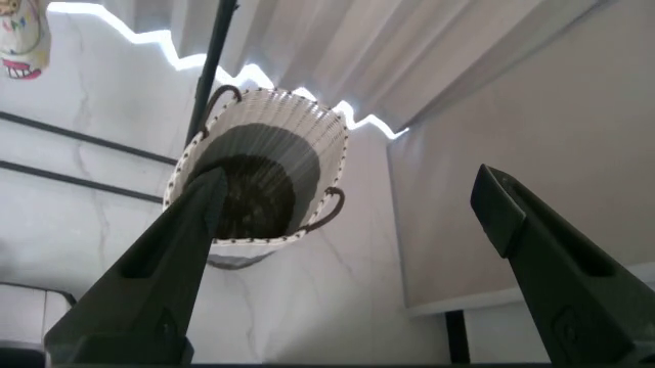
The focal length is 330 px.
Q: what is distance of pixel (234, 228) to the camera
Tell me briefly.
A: Close to 42.2 inches.
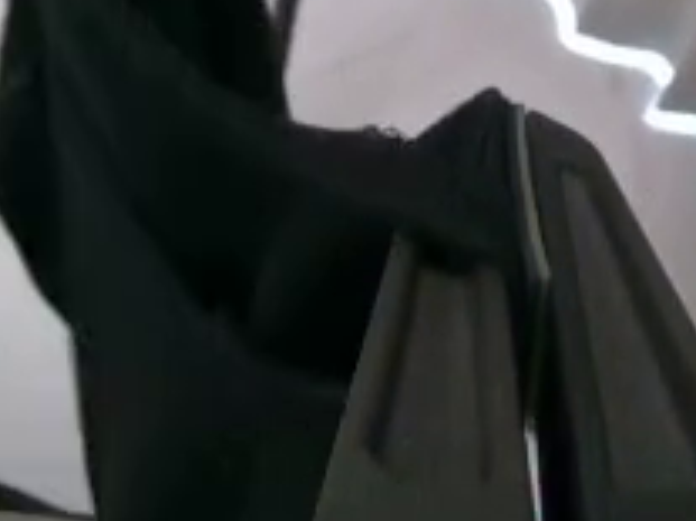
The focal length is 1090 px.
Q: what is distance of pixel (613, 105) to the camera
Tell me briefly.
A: Close to 59.9 inches.
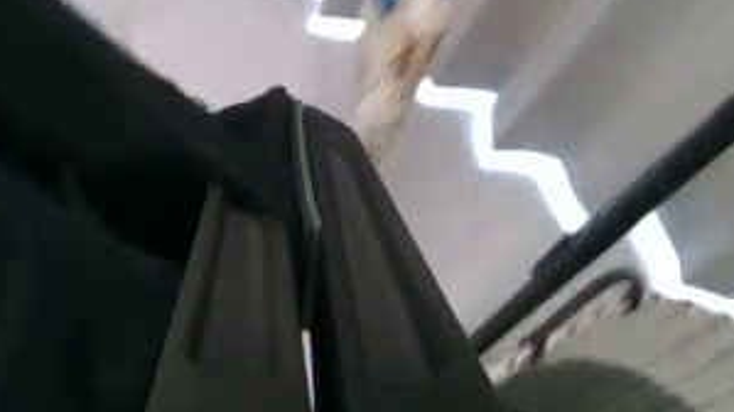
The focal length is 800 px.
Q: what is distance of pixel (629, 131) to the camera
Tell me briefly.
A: Close to 51.8 inches.
